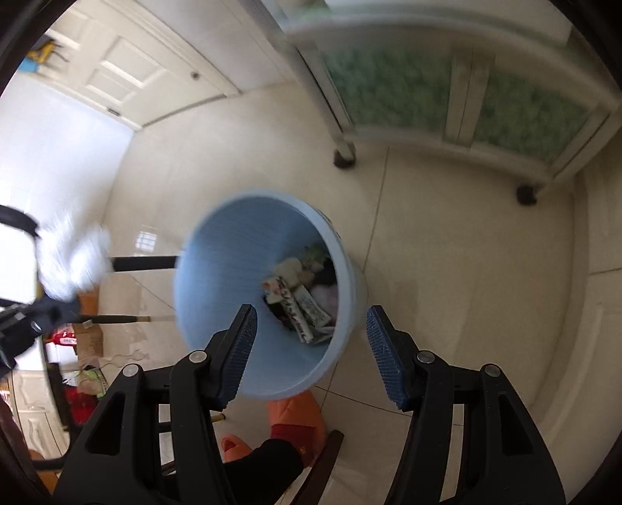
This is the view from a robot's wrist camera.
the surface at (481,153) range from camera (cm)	28.8
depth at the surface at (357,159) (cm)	48.8
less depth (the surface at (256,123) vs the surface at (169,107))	surface at (256,123)
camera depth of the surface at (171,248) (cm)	69.1
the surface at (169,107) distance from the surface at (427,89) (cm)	108.0
